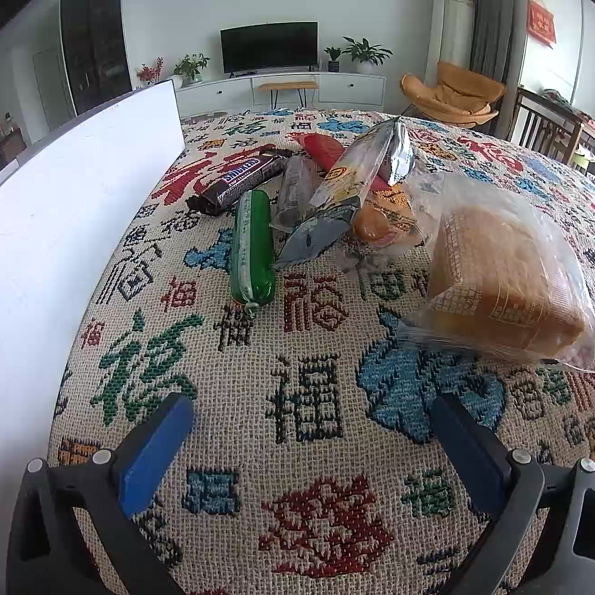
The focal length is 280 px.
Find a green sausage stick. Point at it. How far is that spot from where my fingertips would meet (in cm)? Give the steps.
Where the fingertips would meet: at (309, 388), depth ≈ 13.1 cm
Green sausage stick: at (251, 271), depth ≈ 12.8 cm
Ahead = object depth - fingertip depth = 12.8 - 13.1 = -0.3 cm
Right of the fingertips ≈ -2.7 cm
Down from the fingertips ≈ -5.5 cm
Total distance = √(ahead² + right² + down²) = √((-0.3)² + (-2.7)² + (-5.5)²) = 6.1 cm
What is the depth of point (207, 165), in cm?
24.8
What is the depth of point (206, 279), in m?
0.152
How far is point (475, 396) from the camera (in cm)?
11.0
